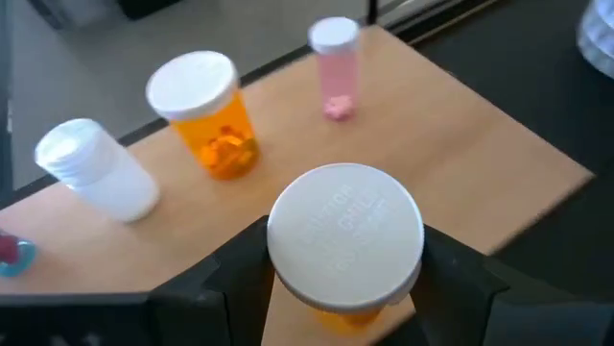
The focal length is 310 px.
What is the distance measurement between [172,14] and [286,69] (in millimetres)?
2235

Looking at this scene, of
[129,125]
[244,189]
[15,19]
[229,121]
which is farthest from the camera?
[15,19]

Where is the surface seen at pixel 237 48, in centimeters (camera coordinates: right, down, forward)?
(-41.2, -72.0, 176.5)

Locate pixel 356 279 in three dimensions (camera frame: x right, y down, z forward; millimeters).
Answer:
(12, 26, 77)

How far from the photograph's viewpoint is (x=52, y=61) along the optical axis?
76.34 inches

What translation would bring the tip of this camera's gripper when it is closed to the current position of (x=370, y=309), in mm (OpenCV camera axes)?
(5, 14, -33)

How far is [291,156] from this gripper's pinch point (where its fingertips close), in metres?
0.104

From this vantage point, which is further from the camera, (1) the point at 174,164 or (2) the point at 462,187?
(1) the point at 174,164

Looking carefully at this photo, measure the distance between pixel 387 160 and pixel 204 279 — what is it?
152 millimetres

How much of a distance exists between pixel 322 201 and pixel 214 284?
0.039 metres

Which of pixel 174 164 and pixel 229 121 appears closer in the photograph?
pixel 229 121

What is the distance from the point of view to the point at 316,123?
0.219 m

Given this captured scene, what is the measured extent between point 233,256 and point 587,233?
23.7 cm

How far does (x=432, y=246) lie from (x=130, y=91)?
194.7 cm

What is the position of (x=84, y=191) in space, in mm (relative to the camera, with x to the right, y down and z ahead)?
(-118, 9, 161)

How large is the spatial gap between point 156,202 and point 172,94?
0.079m

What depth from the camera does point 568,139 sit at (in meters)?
0.239

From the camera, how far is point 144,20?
205.5cm

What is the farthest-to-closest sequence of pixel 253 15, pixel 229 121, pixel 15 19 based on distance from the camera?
1. pixel 15 19
2. pixel 253 15
3. pixel 229 121

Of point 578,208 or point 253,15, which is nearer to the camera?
point 578,208

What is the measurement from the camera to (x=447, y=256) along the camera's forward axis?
0.076 metres

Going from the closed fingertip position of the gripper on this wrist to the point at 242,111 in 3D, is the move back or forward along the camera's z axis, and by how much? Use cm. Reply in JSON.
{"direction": "forward", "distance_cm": 6.4}

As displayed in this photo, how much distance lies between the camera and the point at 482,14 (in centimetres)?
33.4

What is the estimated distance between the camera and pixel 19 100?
1761mm

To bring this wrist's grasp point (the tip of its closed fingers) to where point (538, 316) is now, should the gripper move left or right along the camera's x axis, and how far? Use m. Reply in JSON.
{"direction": "right", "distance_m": 0.026}

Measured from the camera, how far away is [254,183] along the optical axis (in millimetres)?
198

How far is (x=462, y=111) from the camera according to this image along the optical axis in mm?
208
